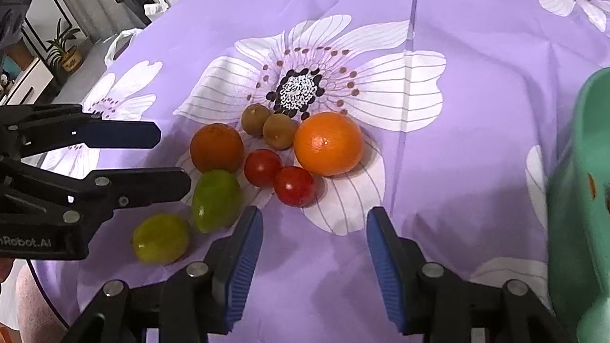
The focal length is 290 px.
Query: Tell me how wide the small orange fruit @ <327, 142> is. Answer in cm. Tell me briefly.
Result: My estimate is 4 cm.
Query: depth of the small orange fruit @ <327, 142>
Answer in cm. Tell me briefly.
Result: Roughly 18 cm.
